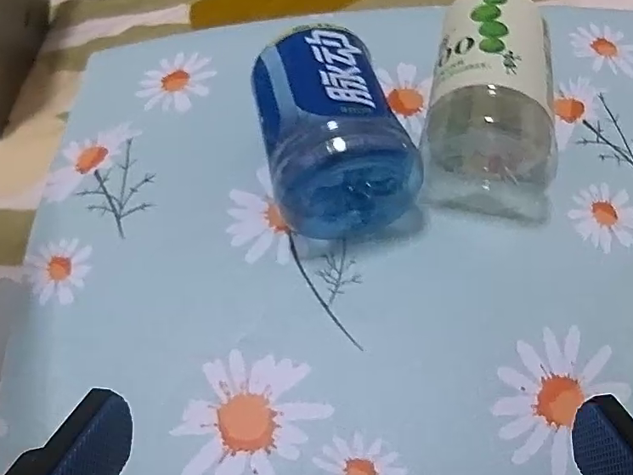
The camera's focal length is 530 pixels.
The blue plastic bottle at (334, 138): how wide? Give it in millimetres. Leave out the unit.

58

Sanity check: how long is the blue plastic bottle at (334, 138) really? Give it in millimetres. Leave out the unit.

107

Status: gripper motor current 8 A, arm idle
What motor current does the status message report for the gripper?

8 A

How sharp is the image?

It is somewhat soft and grainy, with fine detail smeared.

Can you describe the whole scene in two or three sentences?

Two plastic bottles lie near the top of a light-blue surface printed with white and orange daisies, one with a blue label and the other clear with a pale label showing green circles. Two dark gripper fingers poke in at the lower left and right corners. Beyond the far and left edges of the surface is a tan, cream and olive patterned material.

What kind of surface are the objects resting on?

A flat, flower-patterned covering

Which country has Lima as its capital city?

Peru

